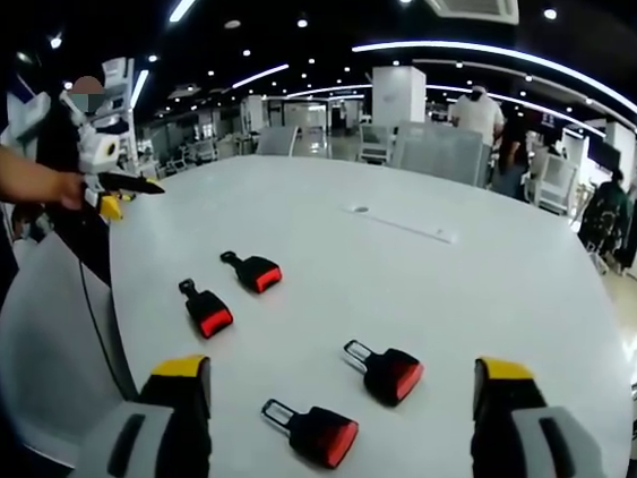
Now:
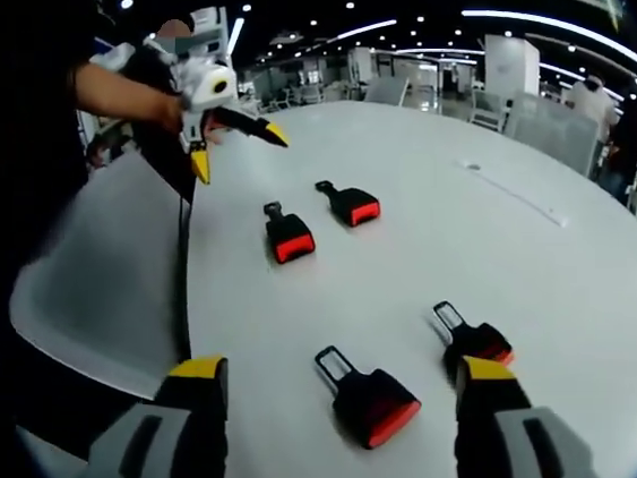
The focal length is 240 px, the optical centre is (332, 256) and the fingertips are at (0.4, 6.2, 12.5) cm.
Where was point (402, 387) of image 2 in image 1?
[338, 415]
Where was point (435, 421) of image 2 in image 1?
[373, 436]
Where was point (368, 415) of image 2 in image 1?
[320, 443]
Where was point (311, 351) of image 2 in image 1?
[256, 407]
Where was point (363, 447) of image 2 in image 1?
[326, 468]
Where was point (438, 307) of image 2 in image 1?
[347, 346]
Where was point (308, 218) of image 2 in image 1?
[220, 291]
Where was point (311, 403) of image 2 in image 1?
[269, 447]
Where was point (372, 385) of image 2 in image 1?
[315, 419]
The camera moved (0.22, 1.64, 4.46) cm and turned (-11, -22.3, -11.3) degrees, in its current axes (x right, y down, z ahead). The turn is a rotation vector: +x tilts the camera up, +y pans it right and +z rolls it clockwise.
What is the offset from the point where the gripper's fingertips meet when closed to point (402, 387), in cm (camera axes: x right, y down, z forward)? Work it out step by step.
In image 1: (338, 415)
Lens distortion: too large to triangulate
Depth by eye ≈ 14.3 cm
Right of the camera ≈ 4.8 cm
Down from the camera ≈ 9.1 cm
Offset = (right, down, depth) - fingertips = (4.8, 9.1, 14.3) - (0.4, 6.2, 12.5) = (4.4, 2.9, 1.8) cm
Between the fingers? no
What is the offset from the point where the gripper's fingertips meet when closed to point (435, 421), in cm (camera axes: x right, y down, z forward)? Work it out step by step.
In image 1: (373, 436)
Lens distortion: too large to triangulate
Depth by eye ≈ 13.7 cm
Right of the camera ≈ 7.8 cm
Down from the camera ≈ 12.5 cm
Offset = (right, down, depth) - fingertips = (7.8, 12.5, 13.7) - (0.4, 6.2, 12.5) = (7.4, 6.3, 1.2) cm
Between the fingers? no
